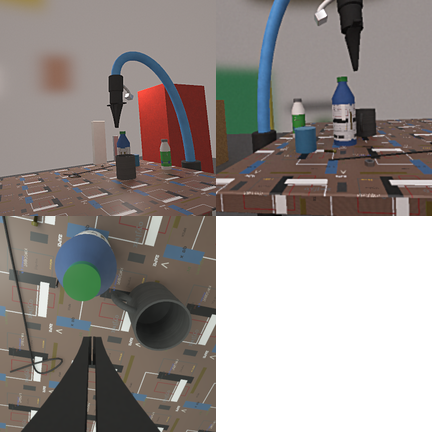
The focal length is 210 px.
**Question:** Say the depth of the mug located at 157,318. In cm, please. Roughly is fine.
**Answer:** 38 cm

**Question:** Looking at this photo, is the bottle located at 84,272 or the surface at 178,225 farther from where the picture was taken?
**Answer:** the surface at 178,225

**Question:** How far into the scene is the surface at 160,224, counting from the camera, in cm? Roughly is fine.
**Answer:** 32 cm

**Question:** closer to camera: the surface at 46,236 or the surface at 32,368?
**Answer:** the surface at 46,236

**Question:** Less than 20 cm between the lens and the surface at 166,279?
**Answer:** no

